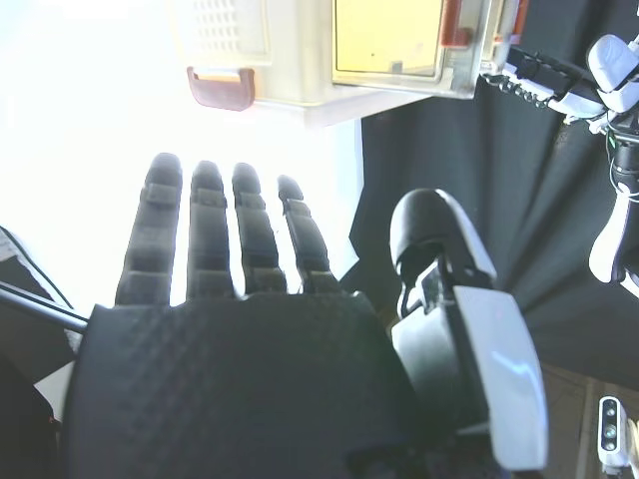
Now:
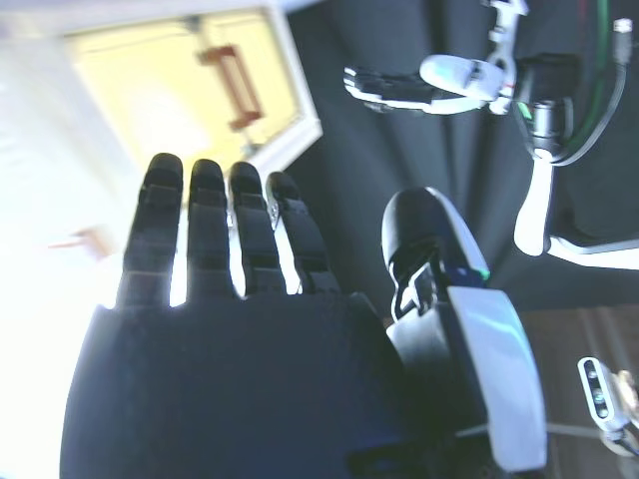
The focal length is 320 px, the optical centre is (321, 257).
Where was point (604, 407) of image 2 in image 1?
[613, 442]
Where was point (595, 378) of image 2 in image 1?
[613, 416]
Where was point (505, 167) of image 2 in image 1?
[589, 211]
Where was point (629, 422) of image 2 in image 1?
[629, 466]
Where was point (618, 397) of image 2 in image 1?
[629, 441]
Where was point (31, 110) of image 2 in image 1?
out of view
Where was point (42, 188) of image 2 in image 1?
[233, 12]
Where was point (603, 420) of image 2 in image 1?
[606, 452]
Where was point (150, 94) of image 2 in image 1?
out of view
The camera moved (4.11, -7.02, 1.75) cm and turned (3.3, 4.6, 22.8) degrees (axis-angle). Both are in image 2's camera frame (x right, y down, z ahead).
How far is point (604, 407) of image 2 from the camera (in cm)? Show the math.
In image 1: (613, 442)
Lens distortion: too large to triangulate
Depth: about 30.1 cm
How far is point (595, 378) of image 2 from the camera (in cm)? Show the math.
In image 1: (613, 416)
Lens distortion: too large to triangulate
Depth: about 32.6 cm
